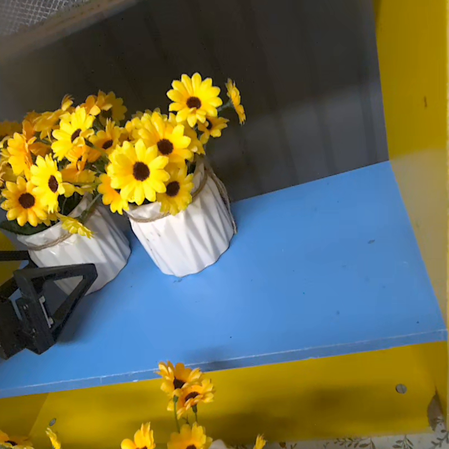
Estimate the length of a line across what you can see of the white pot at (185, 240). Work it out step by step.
Actual size ≈ 8.9 cm
Edges: (148, 252), (226, 198)
Size in pixels = √((226 - 148)² + (252 - 198)²) = 95 px
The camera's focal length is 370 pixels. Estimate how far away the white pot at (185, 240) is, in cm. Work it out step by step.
Distance from the camera = focal length · actual size / size in pixels = 370 · 8.9 / 95 = 34.7 cm
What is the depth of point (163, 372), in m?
0.255
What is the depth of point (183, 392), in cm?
26.5
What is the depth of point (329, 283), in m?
0.307
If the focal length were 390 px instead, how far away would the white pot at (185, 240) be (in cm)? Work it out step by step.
Distance from the camera = focal length · actual size / size in pixels = 390 · 8.9 / 95 = 36.5 cm
